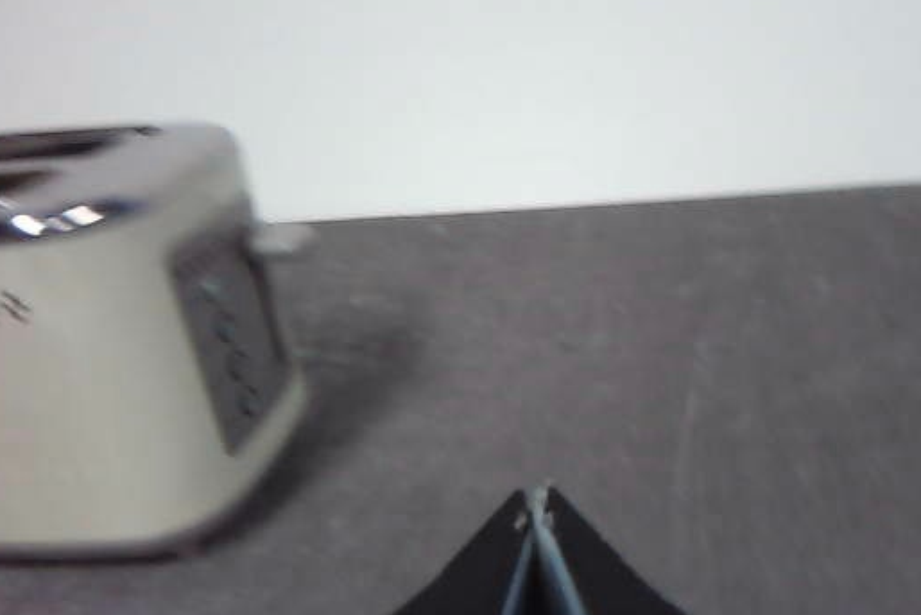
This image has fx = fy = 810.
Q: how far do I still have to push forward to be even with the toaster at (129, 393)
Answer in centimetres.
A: 21.4 cm
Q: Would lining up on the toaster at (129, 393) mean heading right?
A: no
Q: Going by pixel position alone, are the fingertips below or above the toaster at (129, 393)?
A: below
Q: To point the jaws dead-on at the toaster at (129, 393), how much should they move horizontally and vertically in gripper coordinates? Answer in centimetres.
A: 17.4 cm left, 6.9 cm down
